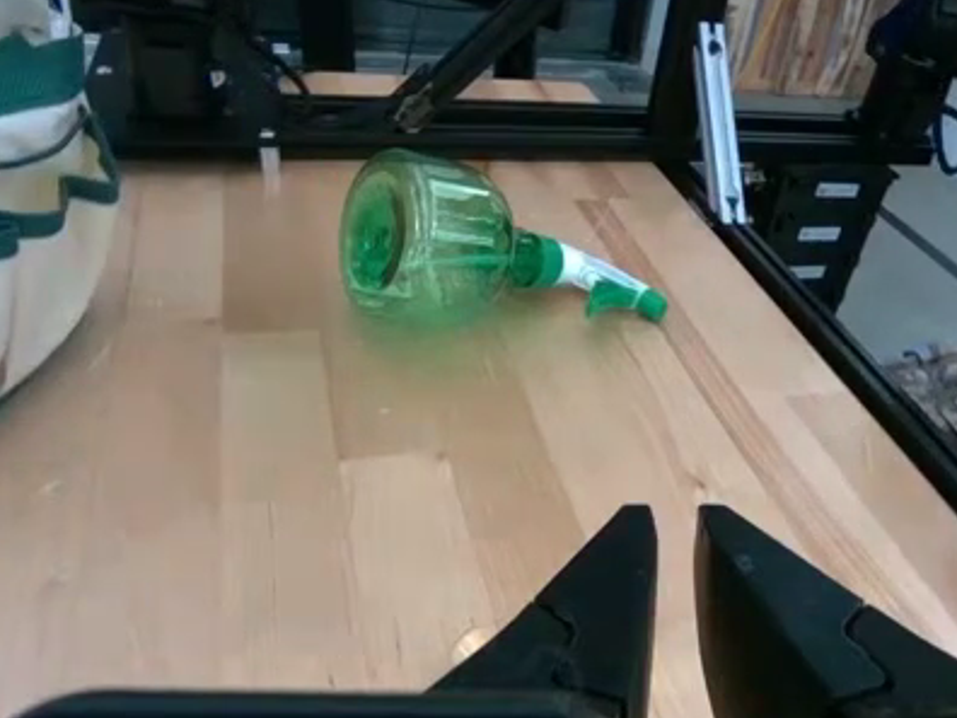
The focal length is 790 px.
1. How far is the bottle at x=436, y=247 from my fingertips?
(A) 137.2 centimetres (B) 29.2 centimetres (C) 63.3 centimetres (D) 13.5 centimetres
B
